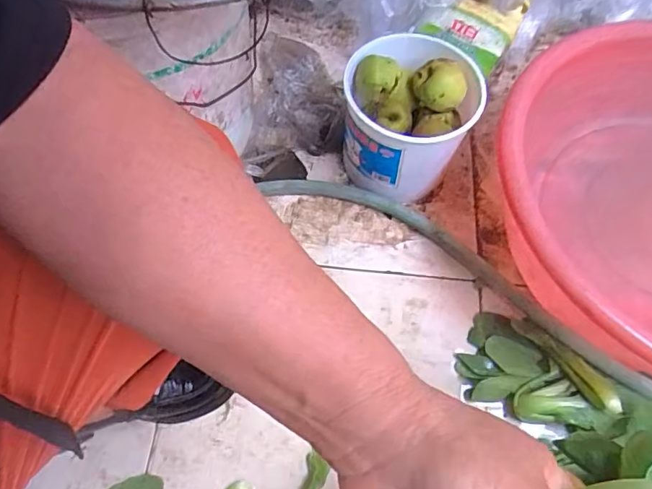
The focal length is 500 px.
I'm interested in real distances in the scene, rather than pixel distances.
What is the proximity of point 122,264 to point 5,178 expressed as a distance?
0.053m

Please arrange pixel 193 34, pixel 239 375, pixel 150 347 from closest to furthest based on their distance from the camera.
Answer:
1. pixel 239 375
2. pixel 150 347
3. pixel 193 34

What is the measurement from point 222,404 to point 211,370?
17.00 inches

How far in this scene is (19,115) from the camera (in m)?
0.182

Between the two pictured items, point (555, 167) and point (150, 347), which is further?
point (555, 167)

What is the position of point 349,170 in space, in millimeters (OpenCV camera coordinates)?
(37, -117, 801)

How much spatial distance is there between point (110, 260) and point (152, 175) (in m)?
0.038

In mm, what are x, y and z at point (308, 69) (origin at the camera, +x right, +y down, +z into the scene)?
(-31, -310, 894)

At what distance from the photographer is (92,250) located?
0.200 metres

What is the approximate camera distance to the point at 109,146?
18.9cm

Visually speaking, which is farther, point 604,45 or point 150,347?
point 604,45

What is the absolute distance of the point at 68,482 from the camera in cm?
57.7

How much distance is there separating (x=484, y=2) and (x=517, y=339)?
551 millimetres

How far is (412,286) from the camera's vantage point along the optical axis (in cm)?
71.8

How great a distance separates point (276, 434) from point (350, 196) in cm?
35.7

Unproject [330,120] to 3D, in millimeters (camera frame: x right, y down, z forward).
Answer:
(7, -202, 825)

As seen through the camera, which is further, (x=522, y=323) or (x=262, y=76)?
(x=262, y=76)

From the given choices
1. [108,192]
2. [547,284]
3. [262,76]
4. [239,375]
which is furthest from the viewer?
[262,76]

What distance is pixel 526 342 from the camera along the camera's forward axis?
25.79 inches

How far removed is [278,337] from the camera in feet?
0.645

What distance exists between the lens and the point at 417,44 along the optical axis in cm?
73.1

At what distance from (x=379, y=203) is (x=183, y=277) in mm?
595

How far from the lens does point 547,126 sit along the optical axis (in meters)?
0.754
